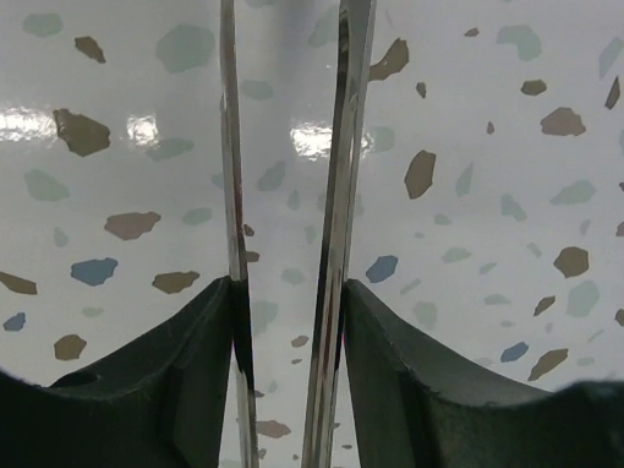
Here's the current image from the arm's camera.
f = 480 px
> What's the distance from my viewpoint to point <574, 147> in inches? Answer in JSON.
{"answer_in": 8.0}
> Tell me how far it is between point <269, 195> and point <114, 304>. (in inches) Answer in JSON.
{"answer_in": 3.2}
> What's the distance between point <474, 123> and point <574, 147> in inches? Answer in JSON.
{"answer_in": 1.9}
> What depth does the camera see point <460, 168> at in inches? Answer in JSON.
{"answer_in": 7.8}
